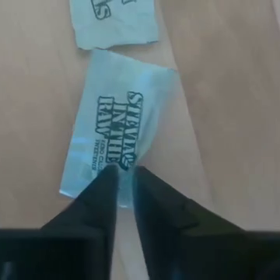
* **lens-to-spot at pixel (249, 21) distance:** 0.104 m
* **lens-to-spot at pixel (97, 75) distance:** 0.094 m
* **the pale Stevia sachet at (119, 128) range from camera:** 0.097 m
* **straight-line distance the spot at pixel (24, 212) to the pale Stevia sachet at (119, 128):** 0.050 m
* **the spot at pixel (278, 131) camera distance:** 0.111 m
